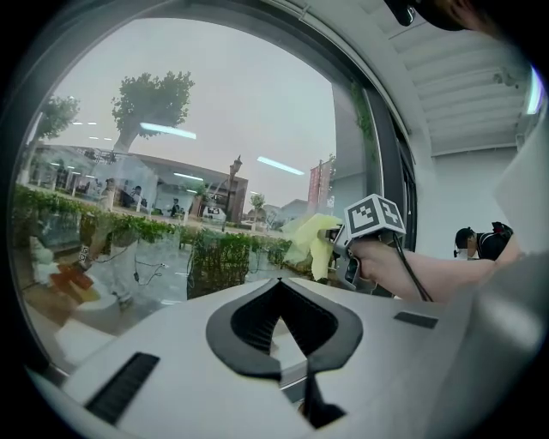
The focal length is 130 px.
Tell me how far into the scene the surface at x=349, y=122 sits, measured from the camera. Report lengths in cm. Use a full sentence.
Relative to the camera, the surface at x=349, y=122 sits at a depth of 78.5 centimeters.
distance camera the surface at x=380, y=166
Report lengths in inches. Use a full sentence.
The z-distance from the camera to the surface at x=380, y=166 is 26.0 inches.
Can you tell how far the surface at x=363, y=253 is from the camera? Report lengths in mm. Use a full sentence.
The surface at x=363, y=253 has a depth from the camera of 193 millimeters.
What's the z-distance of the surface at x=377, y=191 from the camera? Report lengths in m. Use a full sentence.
The z-distance from the camera to the surface at x=377, y=191 is 0.668 meters.
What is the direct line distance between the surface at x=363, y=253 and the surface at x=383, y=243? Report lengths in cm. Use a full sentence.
The real-world distance between the surface at x=363, y=253 and the surface at x=383, y=243 is approximately 4.0 centimeters.
